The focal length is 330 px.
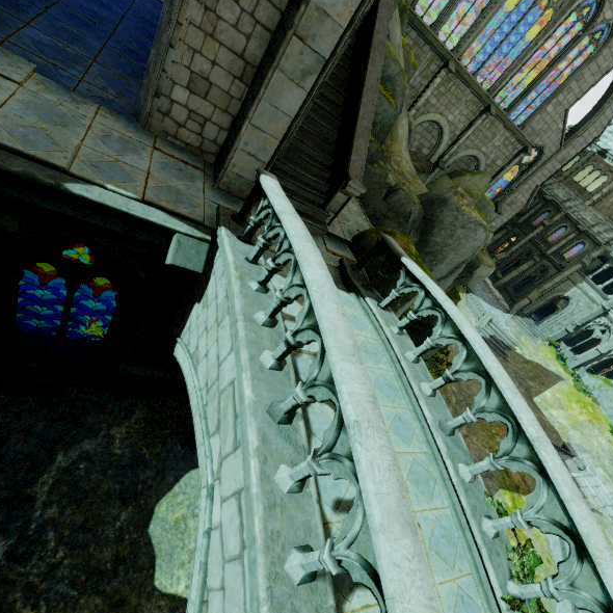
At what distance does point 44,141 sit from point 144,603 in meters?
9.22

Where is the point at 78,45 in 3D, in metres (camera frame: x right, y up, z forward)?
(-5.22, 5.95, 7.65)

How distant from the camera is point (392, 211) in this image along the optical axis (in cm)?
1171

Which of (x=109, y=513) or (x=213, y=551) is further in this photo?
(x=109, y=513)

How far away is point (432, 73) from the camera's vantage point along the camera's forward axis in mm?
21460

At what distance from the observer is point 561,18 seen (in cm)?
2068

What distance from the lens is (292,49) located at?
223 inches

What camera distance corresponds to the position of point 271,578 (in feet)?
8.54

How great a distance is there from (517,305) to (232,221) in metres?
36.1

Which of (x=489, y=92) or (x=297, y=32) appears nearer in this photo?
(x=297, y=32)

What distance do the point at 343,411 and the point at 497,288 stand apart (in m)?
39.3

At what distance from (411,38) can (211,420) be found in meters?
24.2

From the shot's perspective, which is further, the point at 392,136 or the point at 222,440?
the point at 392,136

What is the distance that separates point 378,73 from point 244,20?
13.9 feet

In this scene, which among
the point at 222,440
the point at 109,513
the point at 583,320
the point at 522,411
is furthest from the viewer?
the point at 583,320

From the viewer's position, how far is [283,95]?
20.2ft

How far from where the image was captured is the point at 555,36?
2668 cm

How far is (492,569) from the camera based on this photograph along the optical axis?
159 inches

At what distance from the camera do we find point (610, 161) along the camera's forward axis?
106 ft

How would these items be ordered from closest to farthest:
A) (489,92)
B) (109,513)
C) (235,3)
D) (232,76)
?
1. (235,3)
2. (232,76)
3. (109,513)
4. (489,92)

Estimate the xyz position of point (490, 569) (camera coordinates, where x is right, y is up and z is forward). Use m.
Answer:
(2.25, -3.22, 4.03)

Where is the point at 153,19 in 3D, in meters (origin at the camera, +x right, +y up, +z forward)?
(-5.40, 10.08, 11.83)

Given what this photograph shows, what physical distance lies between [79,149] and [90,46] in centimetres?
449
